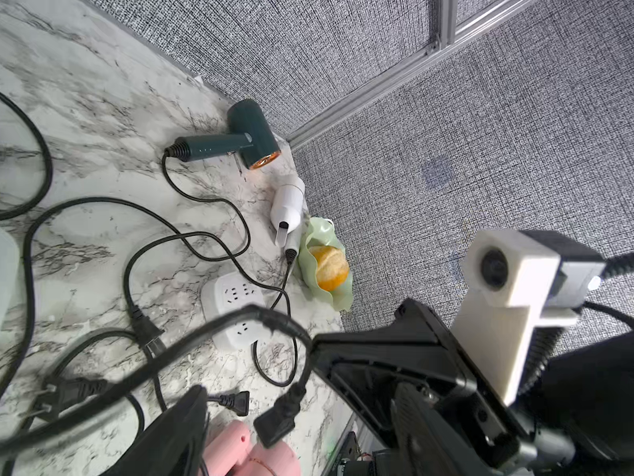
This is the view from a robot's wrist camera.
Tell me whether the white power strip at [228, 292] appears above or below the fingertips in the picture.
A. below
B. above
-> B
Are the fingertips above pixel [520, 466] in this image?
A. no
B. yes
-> B
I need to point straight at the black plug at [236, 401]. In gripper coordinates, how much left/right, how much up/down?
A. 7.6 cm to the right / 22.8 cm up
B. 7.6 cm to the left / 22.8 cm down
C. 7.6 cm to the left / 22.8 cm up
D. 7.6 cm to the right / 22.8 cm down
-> B
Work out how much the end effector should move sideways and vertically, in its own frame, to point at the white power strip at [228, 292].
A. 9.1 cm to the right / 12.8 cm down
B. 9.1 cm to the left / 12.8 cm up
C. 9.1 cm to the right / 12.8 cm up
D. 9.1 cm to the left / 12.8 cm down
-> D
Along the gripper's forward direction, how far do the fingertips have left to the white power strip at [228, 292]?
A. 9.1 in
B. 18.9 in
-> A
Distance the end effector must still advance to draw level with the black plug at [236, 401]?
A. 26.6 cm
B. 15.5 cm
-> B
